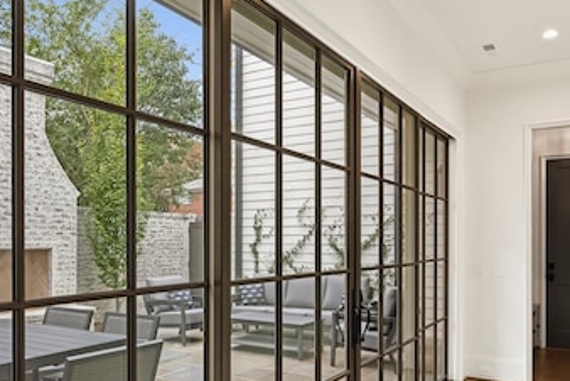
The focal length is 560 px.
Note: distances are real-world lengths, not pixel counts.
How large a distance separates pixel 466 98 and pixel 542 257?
2498 mm

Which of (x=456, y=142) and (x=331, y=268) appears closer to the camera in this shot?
(x=331, y=268)

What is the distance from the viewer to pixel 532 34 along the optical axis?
395 centimetres

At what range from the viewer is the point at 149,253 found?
1.62m

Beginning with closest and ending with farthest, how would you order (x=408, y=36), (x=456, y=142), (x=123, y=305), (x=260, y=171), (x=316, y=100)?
(x=123, y=305)
(x=260, y=171)
(x=316, y=100)
(x=408, y=36)
(x=456, y=142)

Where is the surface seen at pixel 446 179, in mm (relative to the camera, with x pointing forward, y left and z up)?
(4685, -1352, 81)

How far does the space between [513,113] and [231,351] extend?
3885 mm

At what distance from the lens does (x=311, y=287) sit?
243 centimetres

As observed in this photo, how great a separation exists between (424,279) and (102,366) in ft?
9.67

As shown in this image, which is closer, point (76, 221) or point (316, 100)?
point (76, 221)

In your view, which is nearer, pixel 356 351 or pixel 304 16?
pixel 304 16

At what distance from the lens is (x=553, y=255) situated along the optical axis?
6.38m

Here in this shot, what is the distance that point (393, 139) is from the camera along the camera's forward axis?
137 inches

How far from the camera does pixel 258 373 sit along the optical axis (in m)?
2.04

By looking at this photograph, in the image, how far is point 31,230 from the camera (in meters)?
1.29

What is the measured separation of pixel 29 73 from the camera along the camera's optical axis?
1.31m

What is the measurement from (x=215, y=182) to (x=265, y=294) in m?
0.52

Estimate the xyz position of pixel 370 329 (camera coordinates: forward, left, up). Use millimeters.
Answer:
(3038, -476, -780)

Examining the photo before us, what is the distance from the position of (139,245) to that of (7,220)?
41cm

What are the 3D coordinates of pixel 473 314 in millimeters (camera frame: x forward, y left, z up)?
(4865, -1681, -1112)

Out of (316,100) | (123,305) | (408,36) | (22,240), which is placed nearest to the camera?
(22,240)

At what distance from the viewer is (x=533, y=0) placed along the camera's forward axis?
11.3 ft

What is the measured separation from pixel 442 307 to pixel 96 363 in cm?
356
